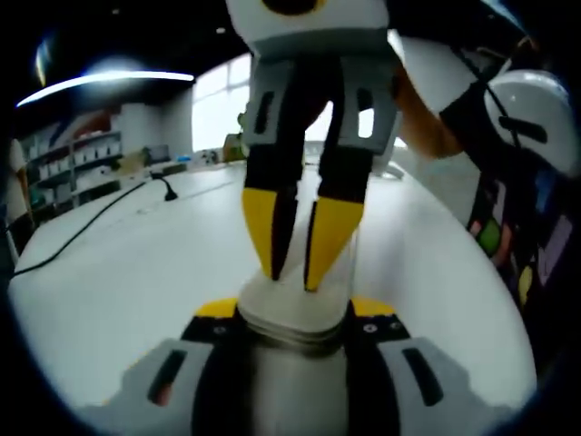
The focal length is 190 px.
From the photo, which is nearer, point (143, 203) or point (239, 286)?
point (239, 286)

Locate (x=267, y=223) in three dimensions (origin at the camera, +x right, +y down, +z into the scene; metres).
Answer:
(-0.015, 0.004, 0.093)

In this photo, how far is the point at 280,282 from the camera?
0.10m

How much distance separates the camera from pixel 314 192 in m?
0.43

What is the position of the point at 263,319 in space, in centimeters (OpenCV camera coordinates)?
(-1.5, 4.8, 7.9)

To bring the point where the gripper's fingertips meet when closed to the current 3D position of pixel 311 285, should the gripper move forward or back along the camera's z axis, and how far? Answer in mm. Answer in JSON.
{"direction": "back", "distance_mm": 33}

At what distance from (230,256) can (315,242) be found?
12.5cm

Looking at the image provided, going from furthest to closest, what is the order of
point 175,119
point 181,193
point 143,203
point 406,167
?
point 175,119
point 406,167
point 181,193
point 143,203

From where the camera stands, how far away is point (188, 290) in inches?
5.08

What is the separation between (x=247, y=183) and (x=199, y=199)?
13.73 inches

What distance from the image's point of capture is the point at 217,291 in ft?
0.43

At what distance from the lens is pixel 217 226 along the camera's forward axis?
0.814 feet

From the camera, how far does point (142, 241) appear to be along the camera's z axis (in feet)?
0.65

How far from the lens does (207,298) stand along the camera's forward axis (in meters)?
0.12

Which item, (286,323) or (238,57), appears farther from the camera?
(238,57)

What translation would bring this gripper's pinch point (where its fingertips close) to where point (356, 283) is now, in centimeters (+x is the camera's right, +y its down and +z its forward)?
(5.1, 0.4, 1.8)

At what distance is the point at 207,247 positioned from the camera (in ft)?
0.64

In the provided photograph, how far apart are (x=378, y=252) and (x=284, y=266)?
0.12 m

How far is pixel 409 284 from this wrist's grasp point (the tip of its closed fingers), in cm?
9.9

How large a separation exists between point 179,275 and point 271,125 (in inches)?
5.84

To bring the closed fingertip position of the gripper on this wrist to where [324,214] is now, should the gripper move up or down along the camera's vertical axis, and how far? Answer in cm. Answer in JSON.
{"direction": "up", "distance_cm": 5.1}

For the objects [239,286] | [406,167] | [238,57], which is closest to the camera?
[239,286]

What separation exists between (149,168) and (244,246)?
3191 millimetres

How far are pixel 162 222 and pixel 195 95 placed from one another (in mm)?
4703

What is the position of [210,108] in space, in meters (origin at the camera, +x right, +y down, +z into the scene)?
(-1.853, -2.303, 3.290)

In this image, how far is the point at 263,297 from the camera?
0.09 metres

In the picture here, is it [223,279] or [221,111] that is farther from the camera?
[221,111]
